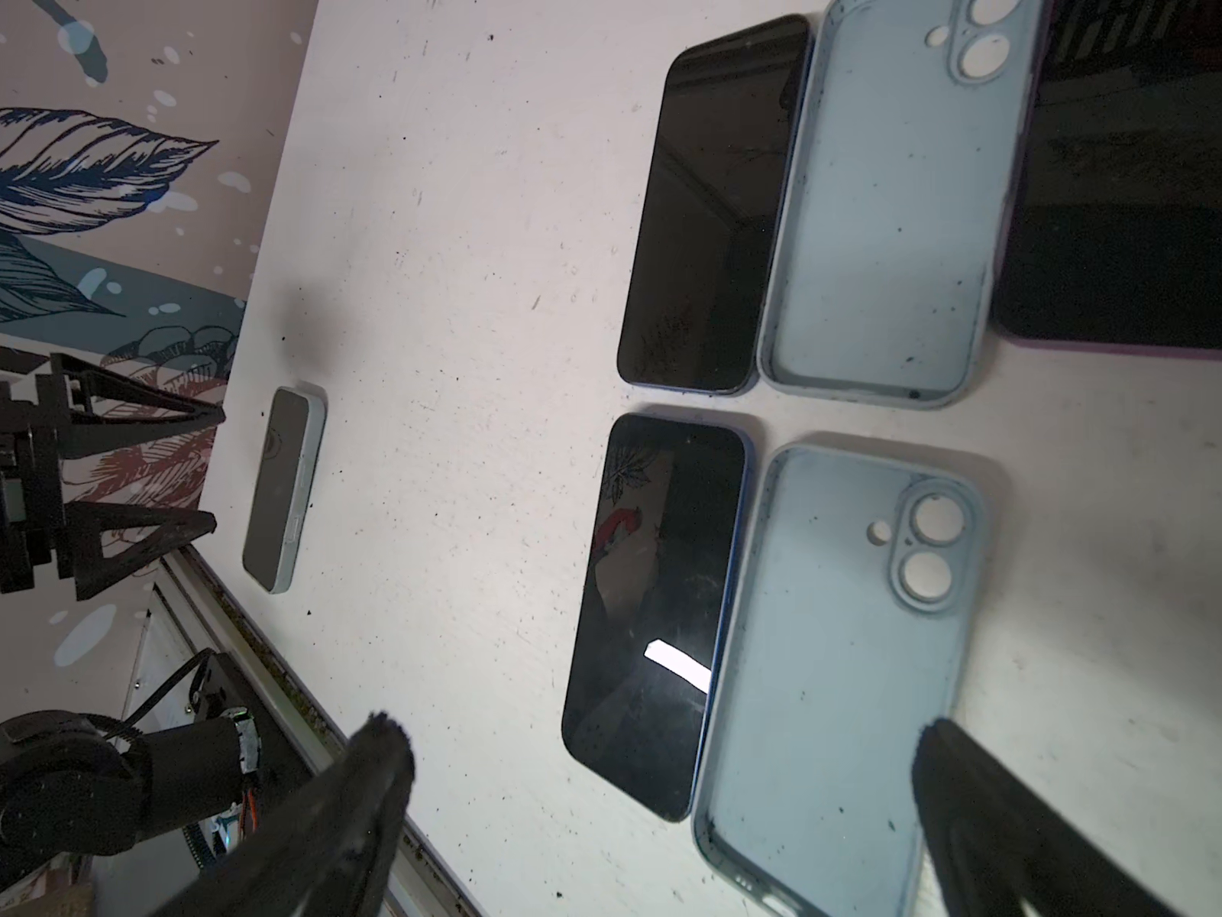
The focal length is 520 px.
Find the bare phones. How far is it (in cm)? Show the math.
Pixel: (650, 620)
Opposite edges: (621, 790), (688, 421)
Span in pixels = √((688 − 621)² + (790 − 421)²) = 375 px
Real span ≈ 14.6 cm
Distance from the camera = focal length × real span / span in pixels = 520 × 14.6 / 375 = 20.2 cm
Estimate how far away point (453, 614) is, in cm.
29.5
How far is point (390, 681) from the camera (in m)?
0.320
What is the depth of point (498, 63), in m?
0.334
